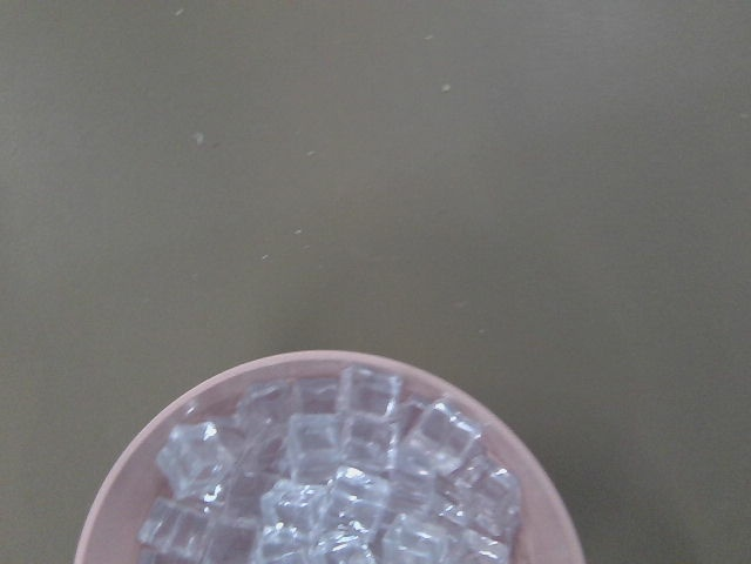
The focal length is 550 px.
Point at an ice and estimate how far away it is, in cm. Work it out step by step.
Location: (369, 393)
Opposite edges: (341, 387), (398, 396)
Size in the image = sqrt((398 - 341)^2 + (396 - 387)^2) = 58 px
Real size ≈ 2.5 cm
Distance from the camera = focal length * real size / size in the image = 550 * 2.5 / 58 = 23.7 cm
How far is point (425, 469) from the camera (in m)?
0.241
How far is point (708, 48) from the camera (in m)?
0.328
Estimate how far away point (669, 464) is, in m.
0.300
